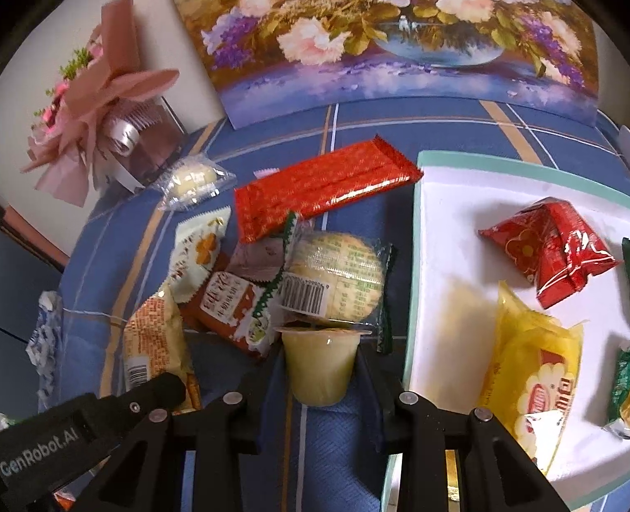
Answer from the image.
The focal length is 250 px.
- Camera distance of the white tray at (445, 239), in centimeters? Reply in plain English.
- It's about 15.2 cm away.
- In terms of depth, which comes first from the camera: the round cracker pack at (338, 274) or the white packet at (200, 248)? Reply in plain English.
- Going with the round cracker pack.
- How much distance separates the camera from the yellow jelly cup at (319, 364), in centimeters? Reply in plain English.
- It's roughly 10.3 cm from the lens.
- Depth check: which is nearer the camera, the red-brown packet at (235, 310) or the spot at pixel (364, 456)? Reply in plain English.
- Closer: the spot at pixel (364, 456)
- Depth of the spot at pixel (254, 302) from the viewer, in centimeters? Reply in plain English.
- Maybe 14.6 cm.
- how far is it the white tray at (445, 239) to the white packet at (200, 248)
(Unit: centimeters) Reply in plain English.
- Straight line: 18.5 cm.
